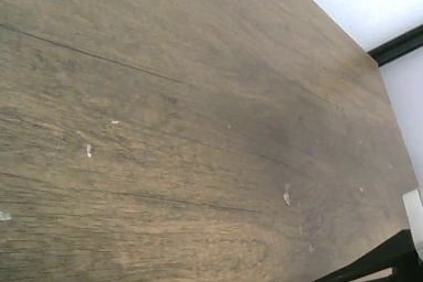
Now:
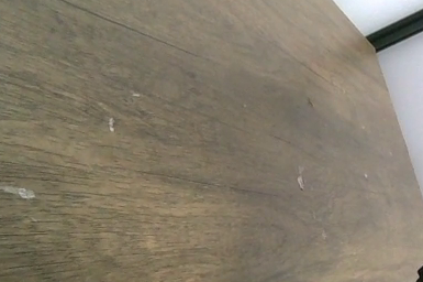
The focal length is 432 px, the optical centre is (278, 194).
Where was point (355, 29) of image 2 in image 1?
[356, 45]
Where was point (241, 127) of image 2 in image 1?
[223, 147]
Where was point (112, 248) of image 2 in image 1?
[85, 264]
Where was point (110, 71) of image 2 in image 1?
[90, 101]
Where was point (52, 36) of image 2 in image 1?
[34, 73]
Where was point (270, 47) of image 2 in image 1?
[259, 69]
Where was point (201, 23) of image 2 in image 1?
[186, 51]
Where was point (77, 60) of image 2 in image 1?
[57, 93]
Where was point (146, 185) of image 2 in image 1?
[122, 205]
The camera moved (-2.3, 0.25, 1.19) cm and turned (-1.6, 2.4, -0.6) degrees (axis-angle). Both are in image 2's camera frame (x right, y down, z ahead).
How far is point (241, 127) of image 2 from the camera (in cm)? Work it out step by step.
Match in image 1: (223, 147)
Lens distortion: small
Corrected for the turn = (223, 147) rotated by (1.6, -2.4, 0.6) degrees = (205, 134)
Shift in x = 205 − 241 = -36 px
Pixels from centre = 205 − 278 = -73 px
Depth = (focal length × move right − pixels from centre × move ahead) / shift = (432 × (-2.3) − (-73) × 1.19) / (-36) = (-993.6 − (-86.87)) / (-36) = -906.73 / (-36) = 25.2 cm
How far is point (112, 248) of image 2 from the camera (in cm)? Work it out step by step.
Match in image 1: (85, 264)
Lens distortion: small
Corrected for the turn = (85, 264) rotated by (1.6, -2.4, 0.6) degrees = (63, 251)
Shift in x = 63 − 112 = -49 px
Pixels from centre = 63 − 278 = -215 px
Depth = (focal length × move right − pixels from centre × move ahead) / shift = (432 × (-2.3) − (-215) × 1.19) / (-49) = (-993.6 − (-255.85)) / (-49) = -737.75 / (-49) = 15.1 cm
